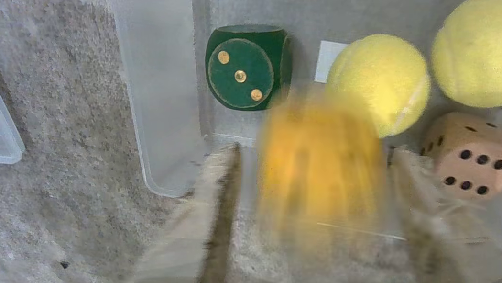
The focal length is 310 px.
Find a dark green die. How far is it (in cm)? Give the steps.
Location: (246, 66)
Opposite edges: (205, 67), (292, 67)
Apparent span = 292 - 205 = 87 px
True span: about 5.8 cm
Depth = focal length * true span / apparent span = 310 * 5.8 / 87 = 20.7 cm
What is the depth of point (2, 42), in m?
0.281
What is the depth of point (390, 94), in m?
0.179
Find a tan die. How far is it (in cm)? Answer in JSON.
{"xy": [468, 155], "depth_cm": 19.6}
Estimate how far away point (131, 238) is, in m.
0.377
